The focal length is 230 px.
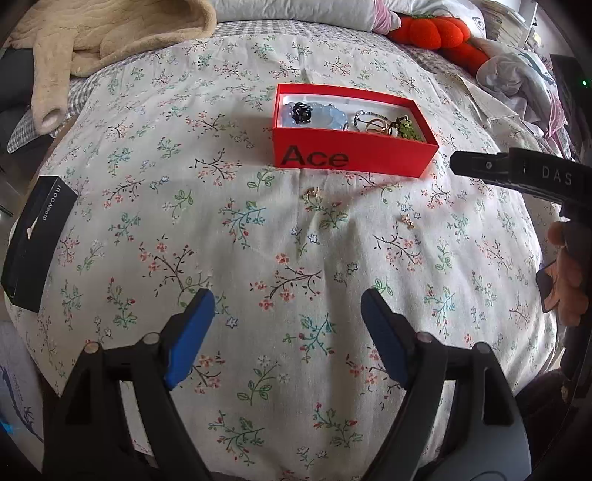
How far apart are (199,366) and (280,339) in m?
0.07

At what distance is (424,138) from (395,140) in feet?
0.20

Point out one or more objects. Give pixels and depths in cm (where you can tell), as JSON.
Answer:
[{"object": "black flat box", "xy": [35, 236]}, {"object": "red box", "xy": [352, 157], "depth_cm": 22.2}, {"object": "green bead bracelet", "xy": [407, 125]}]

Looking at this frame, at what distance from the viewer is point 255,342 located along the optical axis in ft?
0.53

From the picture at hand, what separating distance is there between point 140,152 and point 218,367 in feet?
0.90

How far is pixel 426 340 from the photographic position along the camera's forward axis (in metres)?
0.07

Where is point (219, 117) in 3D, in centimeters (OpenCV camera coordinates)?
(-9.1, -15.9, 27.7)

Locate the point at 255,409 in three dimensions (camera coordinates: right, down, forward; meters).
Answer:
(-0.024, 0.138, 0.137)

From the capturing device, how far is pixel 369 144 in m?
0.20

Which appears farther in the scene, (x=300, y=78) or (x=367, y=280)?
(x=300, y=78)

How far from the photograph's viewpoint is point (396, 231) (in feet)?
0.69

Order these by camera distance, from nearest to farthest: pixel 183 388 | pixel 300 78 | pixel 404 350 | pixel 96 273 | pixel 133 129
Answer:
pixel 404 350 → pixel 183 388 → pixel 96 273 → pixel 133 129 → pixel 300 78

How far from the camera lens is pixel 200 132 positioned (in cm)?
26.3

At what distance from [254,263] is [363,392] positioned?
14.5cm

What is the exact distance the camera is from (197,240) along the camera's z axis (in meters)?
0.20

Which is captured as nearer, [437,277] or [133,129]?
[437,277]

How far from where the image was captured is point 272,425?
0.429 feet

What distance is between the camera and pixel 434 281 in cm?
18.1
